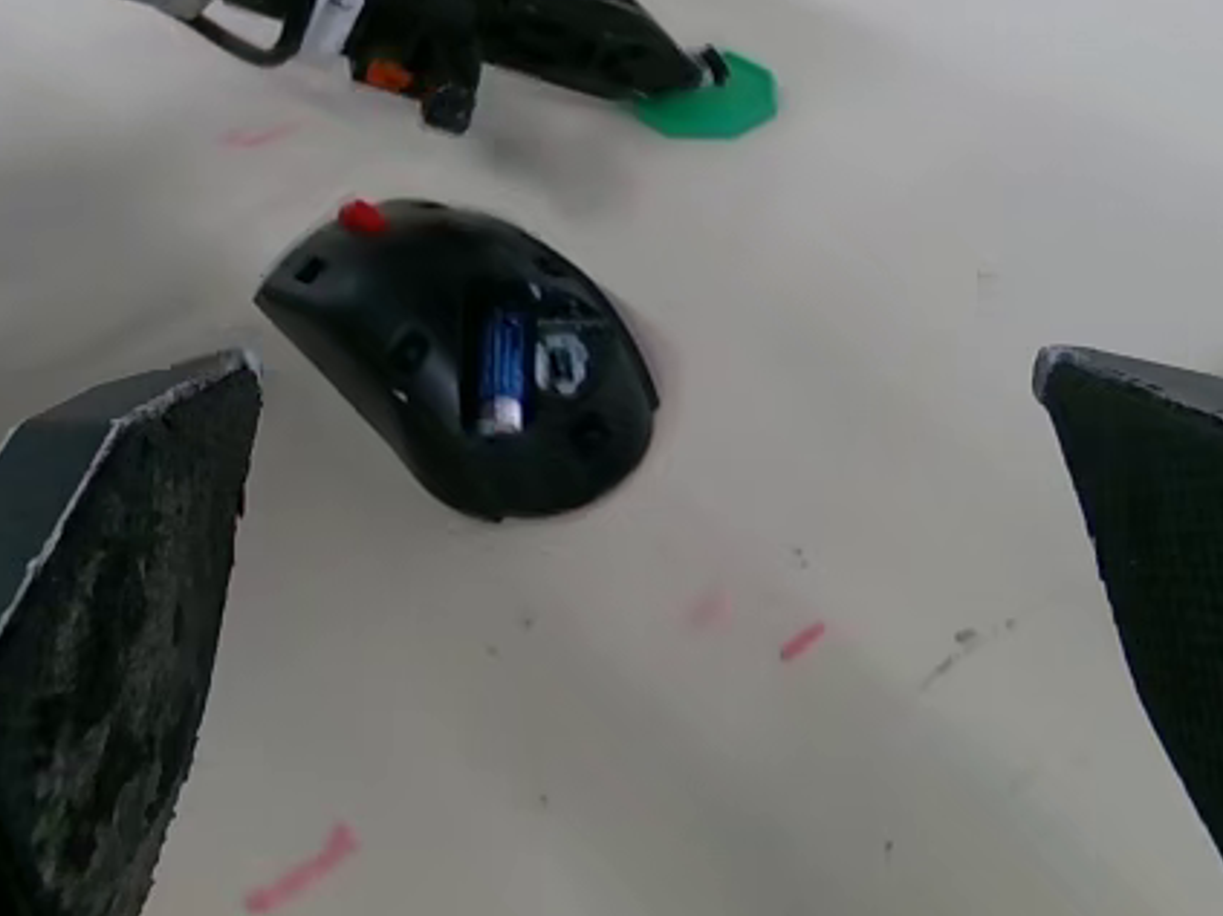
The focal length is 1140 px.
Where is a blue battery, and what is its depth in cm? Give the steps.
Pixel: (504, 330)
Endpoints: (500, 435), (505, 311)
Span in the image = √((505 - 500)² + (435 - 311)²) = 124 px
Actual span ≈ 2.7 cm
Depth = focal length · actual span / span in the image = 1140 · 2.7 / 124 = 24.8 cm
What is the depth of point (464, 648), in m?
0.23
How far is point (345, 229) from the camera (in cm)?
26.7
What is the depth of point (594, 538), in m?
0.24
